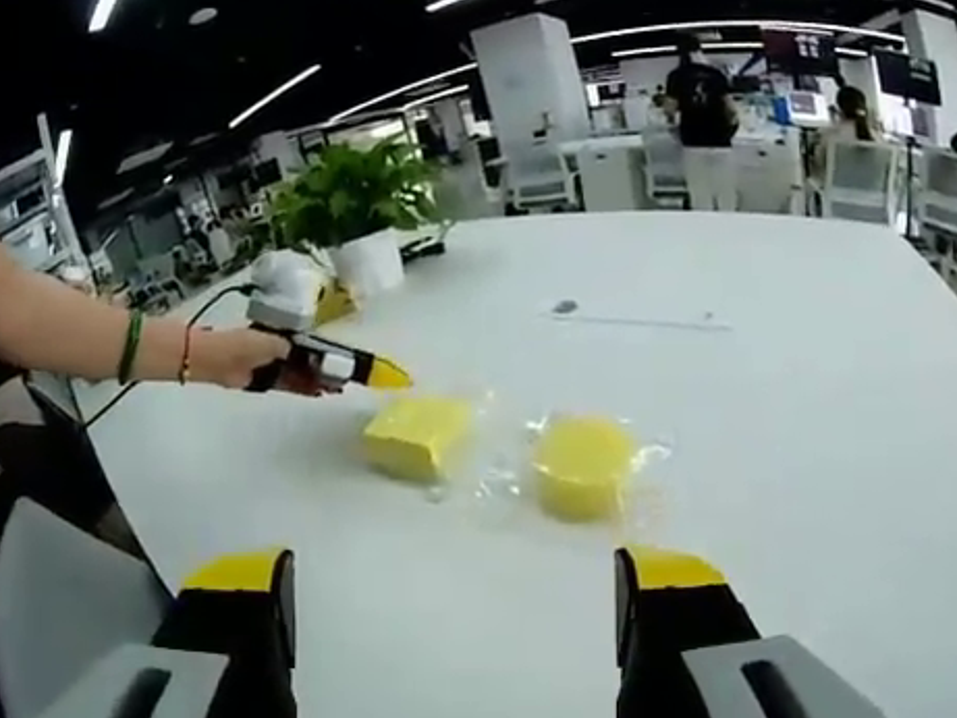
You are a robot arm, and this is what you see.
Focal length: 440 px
How far is the potted plant at pixel 347,208 from where the picture was taken in inches? Roughly is fine. Tell me briefly.
30 inches or so.
How wide does the hand have to open to take the square yellow block at pixel 416,436 in inches? Roughly is fine. Tell me briefly.
Roughly 4 inches.
